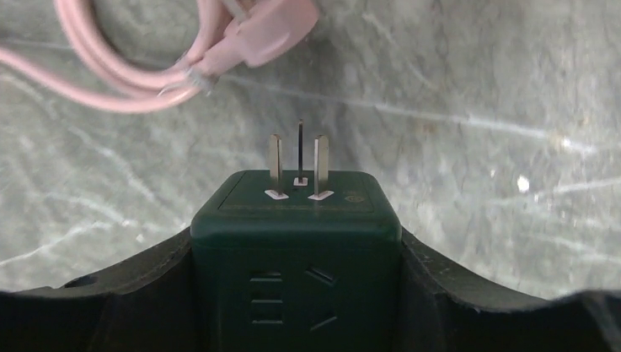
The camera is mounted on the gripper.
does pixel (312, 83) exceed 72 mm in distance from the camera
yes
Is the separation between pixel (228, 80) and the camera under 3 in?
no
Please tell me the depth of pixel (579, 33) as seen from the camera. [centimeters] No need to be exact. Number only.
14
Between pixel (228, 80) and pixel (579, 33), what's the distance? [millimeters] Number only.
155
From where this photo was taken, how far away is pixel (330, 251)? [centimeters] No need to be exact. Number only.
9
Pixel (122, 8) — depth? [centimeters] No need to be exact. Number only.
18
